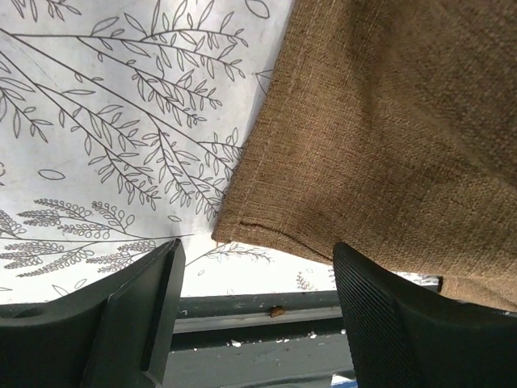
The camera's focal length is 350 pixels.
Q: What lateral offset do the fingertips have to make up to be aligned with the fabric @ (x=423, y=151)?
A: 6.0 cm to the right
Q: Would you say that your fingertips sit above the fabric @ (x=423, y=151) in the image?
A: no
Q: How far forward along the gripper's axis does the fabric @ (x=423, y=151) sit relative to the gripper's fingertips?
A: 1.0 cm
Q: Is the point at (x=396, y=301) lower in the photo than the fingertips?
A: yes
